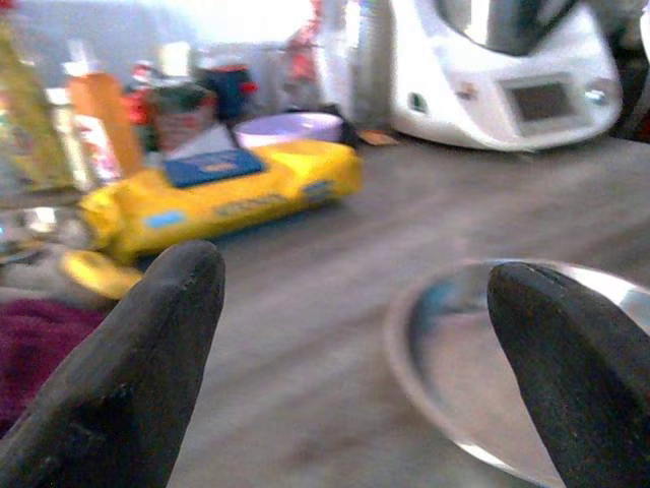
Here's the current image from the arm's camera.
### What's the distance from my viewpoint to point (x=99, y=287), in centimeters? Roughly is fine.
24 cm

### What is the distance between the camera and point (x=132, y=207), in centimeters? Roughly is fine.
33 cm

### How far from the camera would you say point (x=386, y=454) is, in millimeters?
180 mm

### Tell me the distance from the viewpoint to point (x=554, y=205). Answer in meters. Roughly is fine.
0.40 m

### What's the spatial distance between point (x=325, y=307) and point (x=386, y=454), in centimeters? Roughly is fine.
11 cm

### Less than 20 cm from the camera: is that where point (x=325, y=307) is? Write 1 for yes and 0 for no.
0

